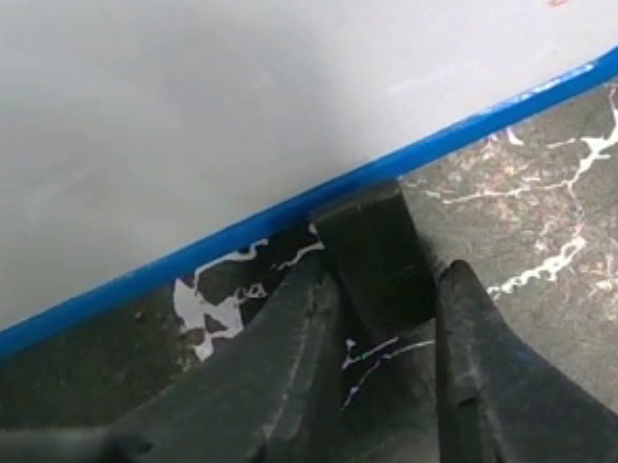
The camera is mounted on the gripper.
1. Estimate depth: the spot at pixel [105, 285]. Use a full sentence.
The camera's distance to the spot at pixel [105, 285] comes out to 15.9 cm.
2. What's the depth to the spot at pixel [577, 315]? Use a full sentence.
In camera coordinates, the spot at pixel [577, 315] has a depth of 16.1 cm.
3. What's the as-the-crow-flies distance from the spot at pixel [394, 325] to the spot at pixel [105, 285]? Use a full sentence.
Taking depth into account, the spot at pixel [394, 325] and the spot at pixel [105, 285] are 5.0 cm apart.
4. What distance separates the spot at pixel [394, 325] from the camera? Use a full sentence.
The distance between the lens and the spot at pixel [394, 325] is 16.0 cm.
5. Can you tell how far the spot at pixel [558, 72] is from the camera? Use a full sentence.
From where the picture was taken, the spot at pixel [558, 72] is about 15.2 cm away.
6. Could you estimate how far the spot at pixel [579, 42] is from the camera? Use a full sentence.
In camera coordinates, the spot at pixel [579, 42] has a depth of 14.9 cm.
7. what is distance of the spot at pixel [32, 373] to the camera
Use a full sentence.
The spot at pixel [32, 373] is at a depth of 16.6 cm.
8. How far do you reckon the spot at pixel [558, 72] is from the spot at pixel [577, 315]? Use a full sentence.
The 3D distance between the spot at pixel [558, 72] and the spot at pixel [577, 315] comes to 4.4 cm.
